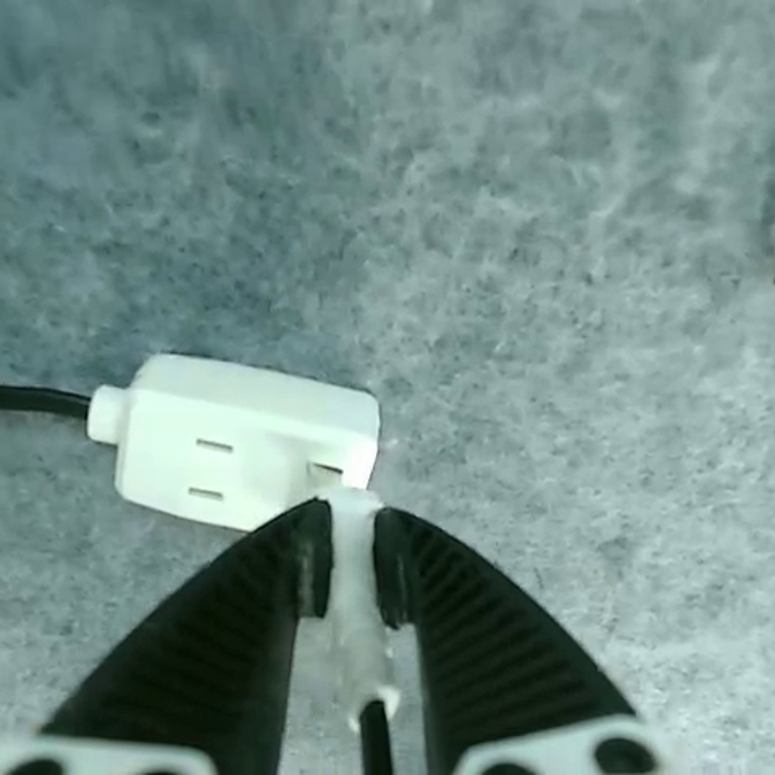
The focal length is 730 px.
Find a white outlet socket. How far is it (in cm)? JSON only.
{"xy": [238, 439], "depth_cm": 13.7}
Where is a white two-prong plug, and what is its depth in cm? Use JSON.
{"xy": [351, 611], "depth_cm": 11.1}
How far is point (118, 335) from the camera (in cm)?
14.3
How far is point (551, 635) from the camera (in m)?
0.094
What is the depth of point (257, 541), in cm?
11.3
